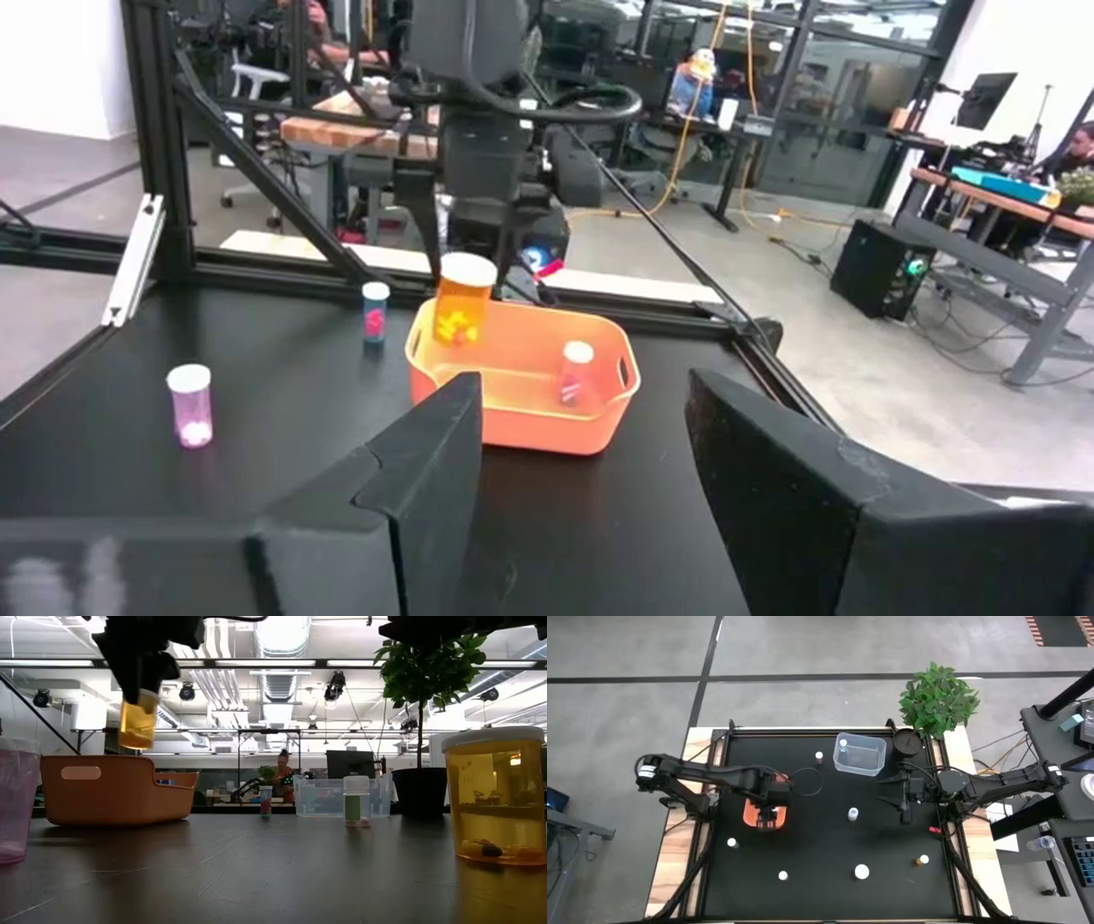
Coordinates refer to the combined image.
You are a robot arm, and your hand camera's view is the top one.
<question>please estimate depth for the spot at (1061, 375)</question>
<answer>275.0 cm</answer>
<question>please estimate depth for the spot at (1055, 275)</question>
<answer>265.8 cm</answer>
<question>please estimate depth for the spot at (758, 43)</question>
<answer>420.1 cm</answer>
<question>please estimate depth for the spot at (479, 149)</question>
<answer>33.0 cm</answer>
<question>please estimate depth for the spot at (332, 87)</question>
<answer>191.1 cm</answer>
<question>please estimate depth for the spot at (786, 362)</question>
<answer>249.8 cm</answer>
